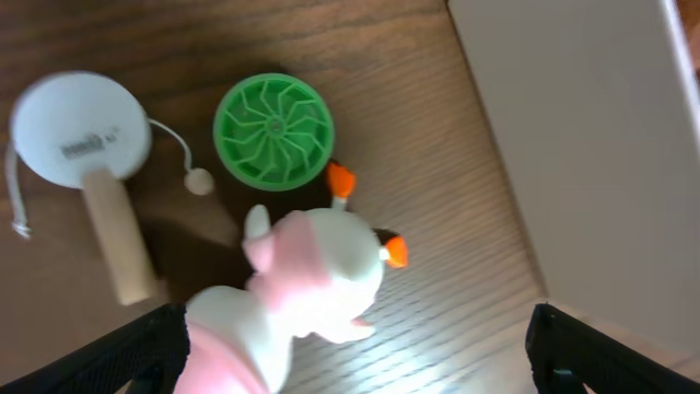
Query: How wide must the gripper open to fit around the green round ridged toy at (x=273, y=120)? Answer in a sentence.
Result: I'd estimate 5.2cm.
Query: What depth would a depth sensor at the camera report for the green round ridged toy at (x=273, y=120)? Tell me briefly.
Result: Roughly 15.3cm from the viewpoint.
